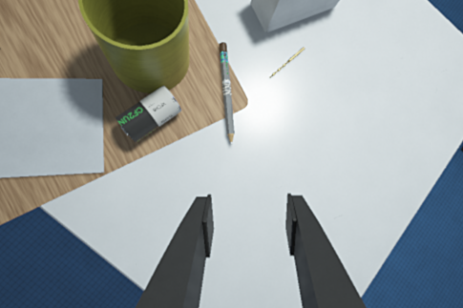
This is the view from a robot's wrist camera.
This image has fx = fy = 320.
required lateral move for the battery: left
hand lateral shift for the drill bit near (289, 60): 5.3 cm right
hand-cam up/down offset from the tool axis to the mug: 4.8 cm up
the pencil left or right of hand: left
TCP lateral offset to the tile near (47, 127): 21.3 cm left
the pencil z-depth: 37.5 cm
